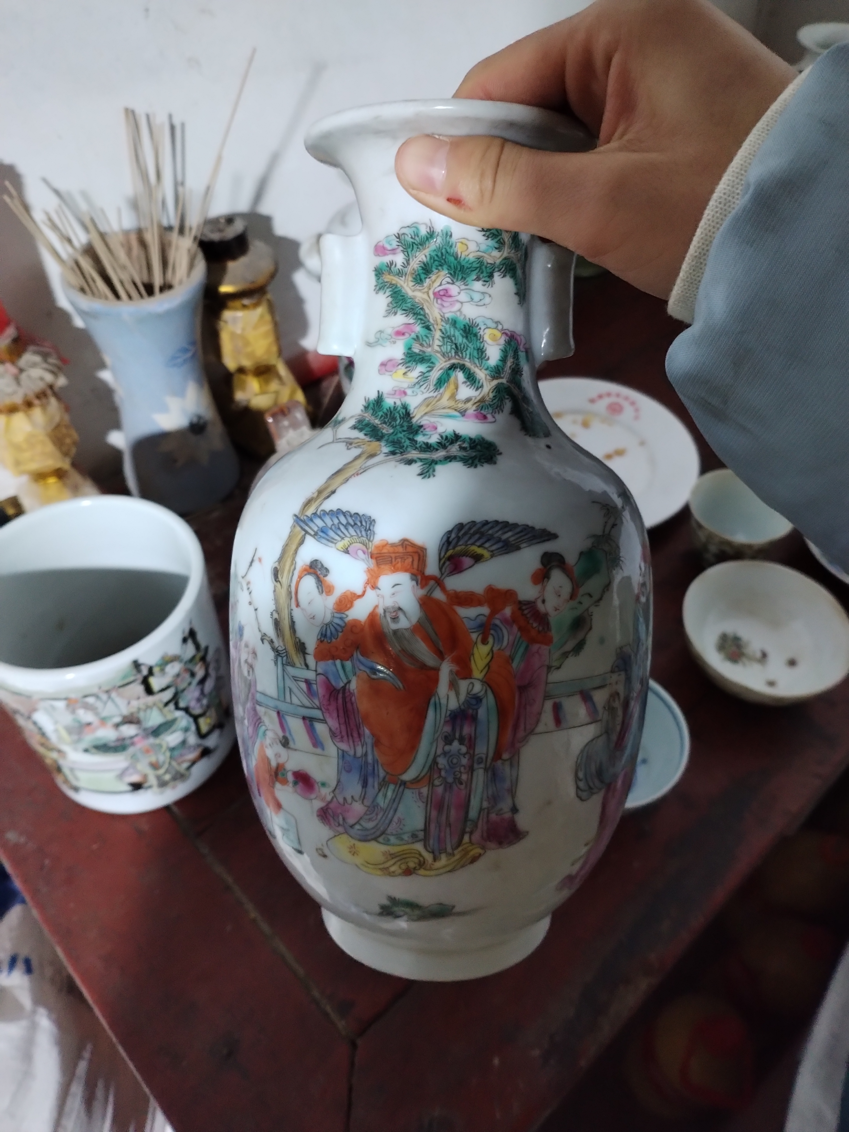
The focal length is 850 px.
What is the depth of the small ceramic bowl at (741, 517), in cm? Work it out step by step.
Endpoints: (692, 524), (792, 525)
Actual size ≈ 7.9 cm
Size in the image = √((792 - 692)² + (525 - 524)²) = 100 px
Depth = focal length · actual size / size in the image = 850 · 7.9 / 100 = 67.2 cm
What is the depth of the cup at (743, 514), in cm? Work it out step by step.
Endpoints: (692, 523), (792, 523)
Actual size ≈ 7.8 cm
Size in the image = 792 - 692 = 100 px
Depth = focal length · actual size / size in the image = 850 · 7.8 / 100 = 66.3 cm
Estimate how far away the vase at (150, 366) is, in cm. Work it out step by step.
Endpoints: (141, 298), (189, 513)
Actual size ≈ 16.9 cm
Size in the image = √((189 - 141)² + (513 - 298)²) = 220 px
Depth = focal length · actual size / size in the image = 850 · 16.9 / 220 = 65.3 cm
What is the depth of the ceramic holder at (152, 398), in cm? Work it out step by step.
Endpoints: (140, 299), (187, 513)
Actual size ≈ 16.8 cm
Size in the image = √((187 - 140)² + (513 - 299)²) = 219 px
Depth = focal length · actual size / size in the image = 850 · 16.8 / 219 = 65.2 cm
